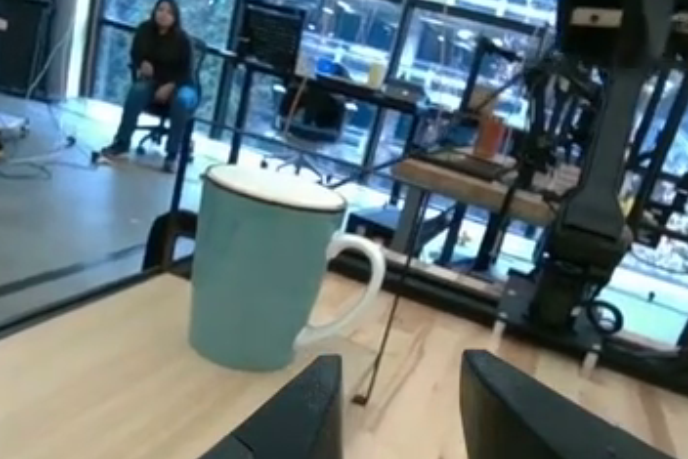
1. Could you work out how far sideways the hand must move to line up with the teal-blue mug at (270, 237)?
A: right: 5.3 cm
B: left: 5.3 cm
B
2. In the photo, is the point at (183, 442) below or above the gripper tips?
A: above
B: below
B
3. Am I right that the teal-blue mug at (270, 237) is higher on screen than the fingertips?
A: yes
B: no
A
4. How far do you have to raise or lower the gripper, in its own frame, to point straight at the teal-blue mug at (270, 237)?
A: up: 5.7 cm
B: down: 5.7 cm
B
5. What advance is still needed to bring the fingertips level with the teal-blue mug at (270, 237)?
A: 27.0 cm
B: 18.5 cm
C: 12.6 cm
A
